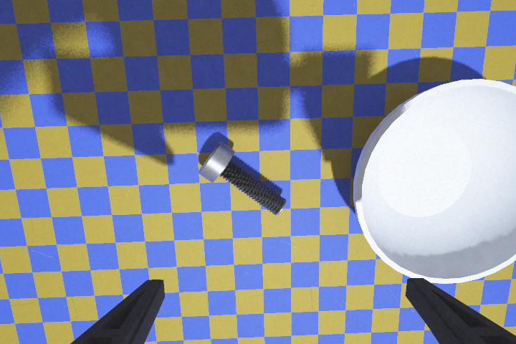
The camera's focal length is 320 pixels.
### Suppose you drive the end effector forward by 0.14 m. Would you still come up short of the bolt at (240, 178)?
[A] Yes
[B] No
B

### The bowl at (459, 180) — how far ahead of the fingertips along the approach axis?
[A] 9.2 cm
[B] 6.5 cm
A

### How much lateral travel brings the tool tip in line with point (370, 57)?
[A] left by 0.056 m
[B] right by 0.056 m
B

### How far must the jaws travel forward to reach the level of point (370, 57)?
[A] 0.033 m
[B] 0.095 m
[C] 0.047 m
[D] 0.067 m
B

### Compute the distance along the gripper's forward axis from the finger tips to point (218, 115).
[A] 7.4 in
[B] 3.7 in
B

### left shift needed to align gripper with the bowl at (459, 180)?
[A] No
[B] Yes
A

